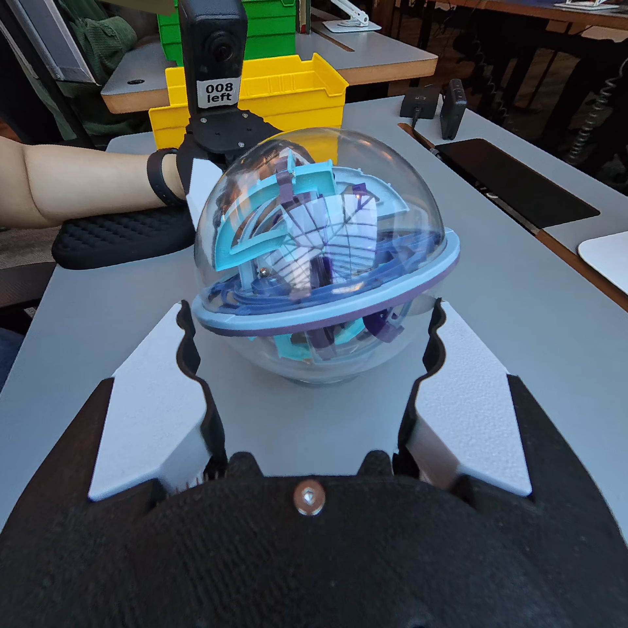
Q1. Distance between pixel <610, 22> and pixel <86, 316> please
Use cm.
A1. 202.7

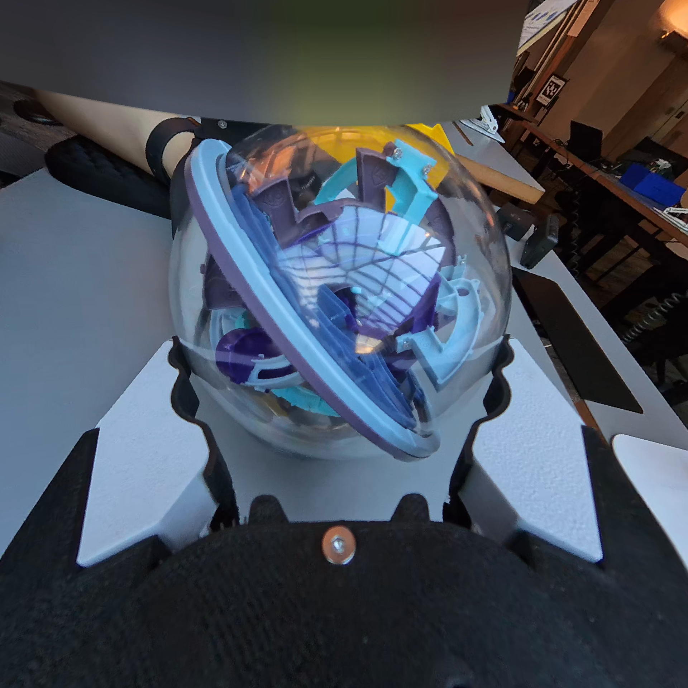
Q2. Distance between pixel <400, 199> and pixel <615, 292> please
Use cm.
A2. 354.5

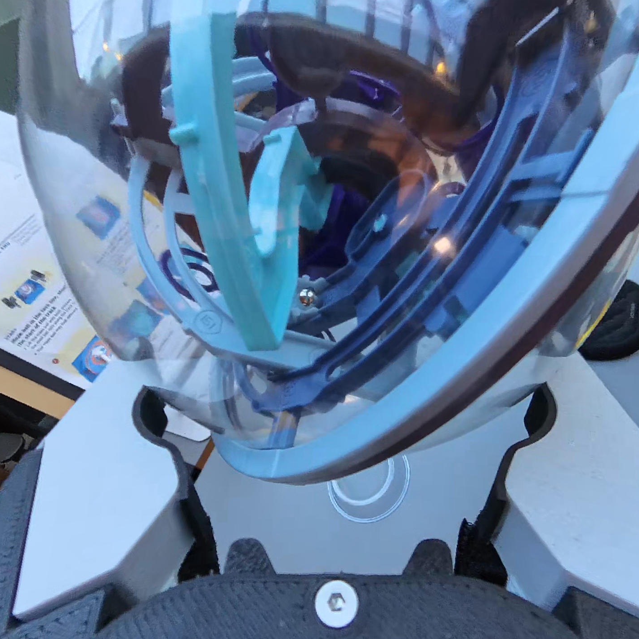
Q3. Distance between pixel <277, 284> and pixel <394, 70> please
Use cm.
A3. 4.3

